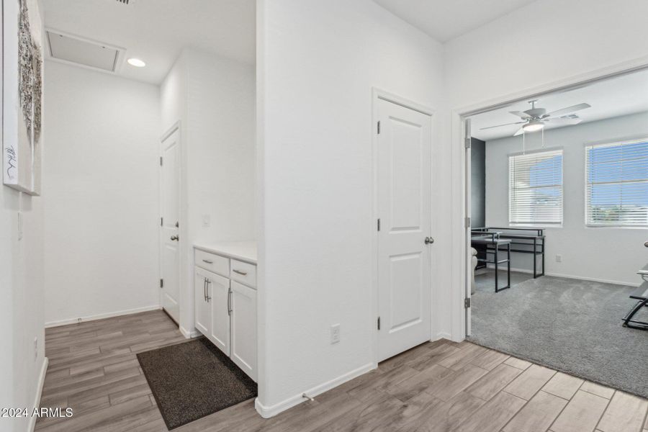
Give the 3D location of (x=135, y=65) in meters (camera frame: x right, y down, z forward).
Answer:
(-2.02, -1.61, 3.38)

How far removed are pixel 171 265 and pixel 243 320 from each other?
1.82 metres

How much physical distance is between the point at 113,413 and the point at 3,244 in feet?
4.17

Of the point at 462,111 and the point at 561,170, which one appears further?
the point at 561,170

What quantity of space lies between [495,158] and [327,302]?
242 inches

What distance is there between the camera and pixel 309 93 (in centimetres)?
203

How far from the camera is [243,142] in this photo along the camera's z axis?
134 inches

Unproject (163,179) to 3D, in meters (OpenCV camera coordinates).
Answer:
(-1.90, -0.43, 3.75)

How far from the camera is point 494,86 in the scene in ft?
8.52

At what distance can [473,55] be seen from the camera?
2.75 m

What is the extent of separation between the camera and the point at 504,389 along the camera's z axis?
2.08m

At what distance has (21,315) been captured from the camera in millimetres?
1473

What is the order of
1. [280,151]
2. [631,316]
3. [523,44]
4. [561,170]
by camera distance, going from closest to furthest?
[280,151] < [523,44] < [631,316] < [561,170]

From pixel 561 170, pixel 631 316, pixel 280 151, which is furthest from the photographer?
pixel 561 170

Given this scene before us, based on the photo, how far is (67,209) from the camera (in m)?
3.39

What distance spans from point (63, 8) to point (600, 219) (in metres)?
7.54

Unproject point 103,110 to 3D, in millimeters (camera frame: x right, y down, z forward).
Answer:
(-2493, -1192, 3568)

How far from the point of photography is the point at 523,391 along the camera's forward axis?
2062 mm

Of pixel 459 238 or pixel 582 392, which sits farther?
pixel 459 238

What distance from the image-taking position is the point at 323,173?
82.4 inches

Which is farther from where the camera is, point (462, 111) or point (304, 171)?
point (462, 111)

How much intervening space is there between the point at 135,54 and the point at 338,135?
2.44m

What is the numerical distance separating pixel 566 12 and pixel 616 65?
0.54 m
